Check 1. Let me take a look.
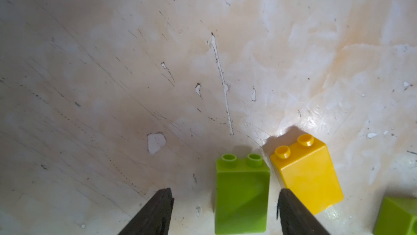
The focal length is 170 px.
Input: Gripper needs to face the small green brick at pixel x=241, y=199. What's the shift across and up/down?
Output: right by 0.5 inches and down by 0.1 inches
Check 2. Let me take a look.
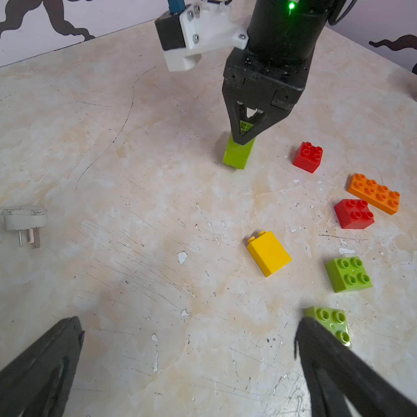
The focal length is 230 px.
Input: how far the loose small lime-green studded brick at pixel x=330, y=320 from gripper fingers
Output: 8.1 inches
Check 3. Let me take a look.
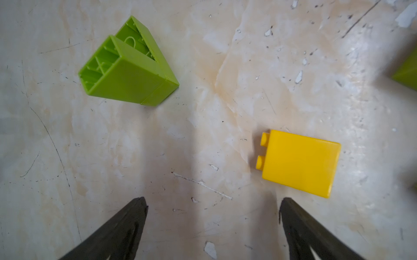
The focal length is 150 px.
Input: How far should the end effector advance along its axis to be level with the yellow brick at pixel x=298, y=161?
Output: 0.3 inches
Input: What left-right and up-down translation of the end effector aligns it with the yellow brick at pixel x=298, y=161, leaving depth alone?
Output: right by 2.1 inches and up by 1.1 inches
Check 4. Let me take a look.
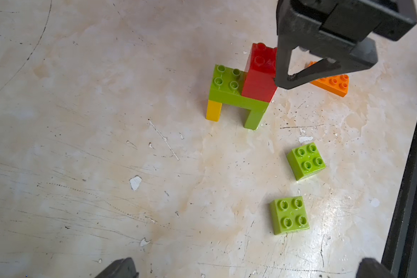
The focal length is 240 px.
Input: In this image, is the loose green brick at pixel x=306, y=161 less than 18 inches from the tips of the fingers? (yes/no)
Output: yes
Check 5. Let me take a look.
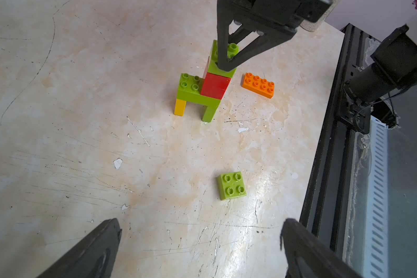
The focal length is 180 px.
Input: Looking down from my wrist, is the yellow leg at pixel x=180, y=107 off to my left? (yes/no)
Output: yes
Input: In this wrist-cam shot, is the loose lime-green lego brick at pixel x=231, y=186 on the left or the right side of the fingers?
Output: right
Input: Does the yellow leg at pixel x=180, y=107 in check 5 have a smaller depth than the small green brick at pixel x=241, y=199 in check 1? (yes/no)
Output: no
